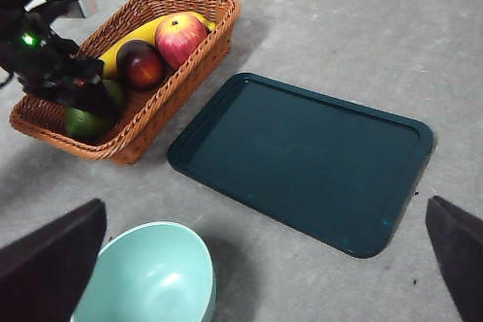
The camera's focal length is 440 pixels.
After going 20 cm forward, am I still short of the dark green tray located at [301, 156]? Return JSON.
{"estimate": true}
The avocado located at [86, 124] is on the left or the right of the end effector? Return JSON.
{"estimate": "left"}
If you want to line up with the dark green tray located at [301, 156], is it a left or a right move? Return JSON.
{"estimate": "right"}
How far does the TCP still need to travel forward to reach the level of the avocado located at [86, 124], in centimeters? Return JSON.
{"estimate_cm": 37.1}
